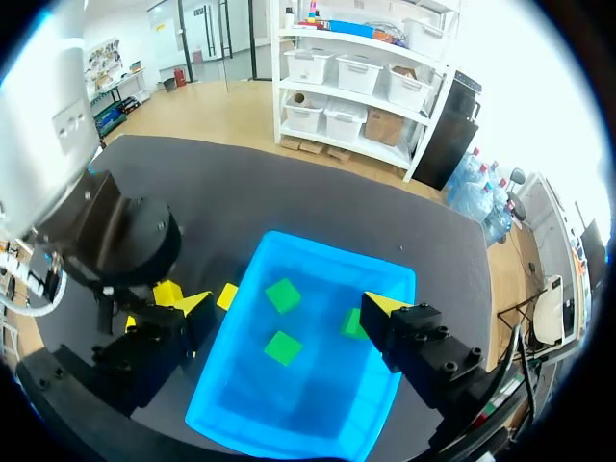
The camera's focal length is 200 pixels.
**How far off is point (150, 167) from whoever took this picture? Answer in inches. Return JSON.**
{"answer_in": 15.3}

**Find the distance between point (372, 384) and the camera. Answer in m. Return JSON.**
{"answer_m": 0.155}

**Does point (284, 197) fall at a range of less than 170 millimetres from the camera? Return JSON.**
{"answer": false}

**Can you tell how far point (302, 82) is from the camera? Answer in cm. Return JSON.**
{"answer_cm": 113.2}

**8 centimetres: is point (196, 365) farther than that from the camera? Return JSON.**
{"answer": true}

